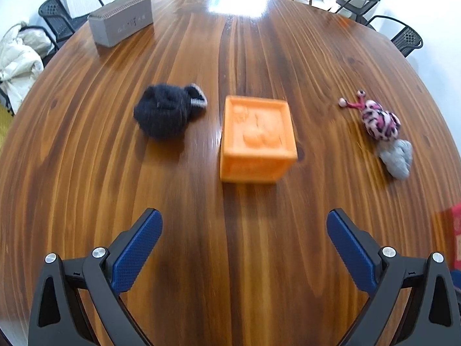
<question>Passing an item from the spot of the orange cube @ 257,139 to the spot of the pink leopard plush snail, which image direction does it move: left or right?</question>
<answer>right</answer>
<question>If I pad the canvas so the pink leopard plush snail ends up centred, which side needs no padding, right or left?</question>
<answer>left</answer>
